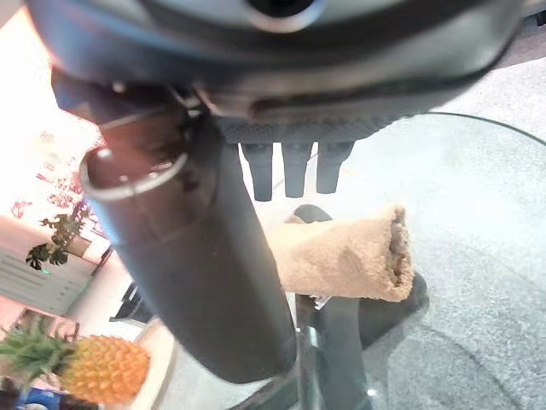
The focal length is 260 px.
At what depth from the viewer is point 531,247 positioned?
0.436m

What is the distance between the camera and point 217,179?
6.2 cm

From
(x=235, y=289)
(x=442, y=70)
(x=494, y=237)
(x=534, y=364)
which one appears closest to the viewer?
(x=442, y=70)

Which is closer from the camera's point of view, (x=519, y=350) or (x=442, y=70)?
(x=442, y=70)

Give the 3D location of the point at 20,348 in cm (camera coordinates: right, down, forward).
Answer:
(-35.2, 18.9, 35.4)

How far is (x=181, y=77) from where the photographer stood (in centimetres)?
5.0

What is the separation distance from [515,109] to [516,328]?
1.759 feet

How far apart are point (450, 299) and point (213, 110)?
568mm

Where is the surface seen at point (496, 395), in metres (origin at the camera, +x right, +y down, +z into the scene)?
(0.324, 0.263, 0.363)

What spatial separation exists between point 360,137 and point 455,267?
1.806 feet

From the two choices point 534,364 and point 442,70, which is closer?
point 442,70

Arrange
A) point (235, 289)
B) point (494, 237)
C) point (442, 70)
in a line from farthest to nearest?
point (494, 237)
point (235, 289)
point (442, 70)

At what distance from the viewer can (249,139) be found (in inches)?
2.89

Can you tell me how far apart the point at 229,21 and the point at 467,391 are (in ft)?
1.803

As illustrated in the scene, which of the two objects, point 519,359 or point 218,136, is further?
point 519,359

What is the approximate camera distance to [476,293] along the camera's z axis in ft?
1.485

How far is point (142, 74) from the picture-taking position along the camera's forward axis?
1.92 inches

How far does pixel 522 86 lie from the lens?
63.8 cm

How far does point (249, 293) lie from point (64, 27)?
0.070 m

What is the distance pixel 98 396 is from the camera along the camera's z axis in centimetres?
39.0

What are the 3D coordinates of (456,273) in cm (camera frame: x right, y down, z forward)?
(35.2, 11.6, 49.1)

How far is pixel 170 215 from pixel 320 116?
1.66 inches

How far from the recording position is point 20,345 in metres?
0.354
